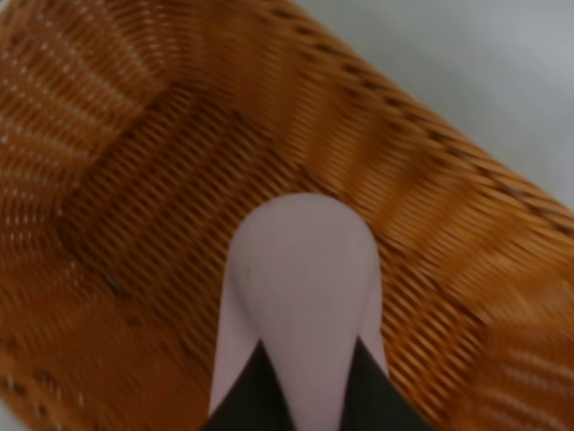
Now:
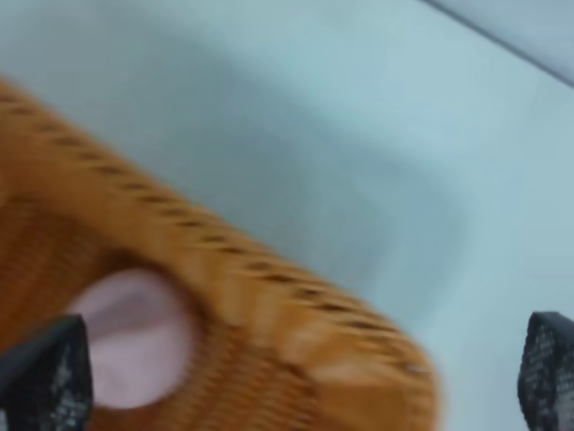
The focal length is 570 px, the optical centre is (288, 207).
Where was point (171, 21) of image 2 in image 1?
out of view
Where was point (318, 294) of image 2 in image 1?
[549, 213]
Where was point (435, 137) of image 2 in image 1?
out of view
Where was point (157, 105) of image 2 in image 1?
[344, 2]
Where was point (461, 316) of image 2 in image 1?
out of view
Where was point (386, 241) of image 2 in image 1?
[570, 188]
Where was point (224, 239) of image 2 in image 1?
[452, 138]
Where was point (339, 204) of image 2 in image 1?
[525, 139]
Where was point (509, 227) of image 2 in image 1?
out of view
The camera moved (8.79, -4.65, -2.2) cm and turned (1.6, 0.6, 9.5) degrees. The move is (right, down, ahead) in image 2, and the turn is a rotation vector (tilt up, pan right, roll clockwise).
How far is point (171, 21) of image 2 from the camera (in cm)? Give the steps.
Same point in image 1: out of view, so can't triangulate
Depth ≈ 35.0 cm
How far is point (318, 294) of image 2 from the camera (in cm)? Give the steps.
Same point in image 1: (549, 213)
Lens distortion: small
Corrected for the turn = (549, 213) rotated by (-1.6, -0.6, -9.5) degrees = (540, 186)
Disparity in x = 540 - 318 = 222 px
Pixels from centre = 540 - 288 = 252 px
Depth = (focal length × move right - pixels from centre × move ahead) / disparity = (570 × 8.79 - 252 × (-2.2)) / 222 = (5010.3 - (-554.4)) / 222 = 5564.7 / 222 = 25.1 cm
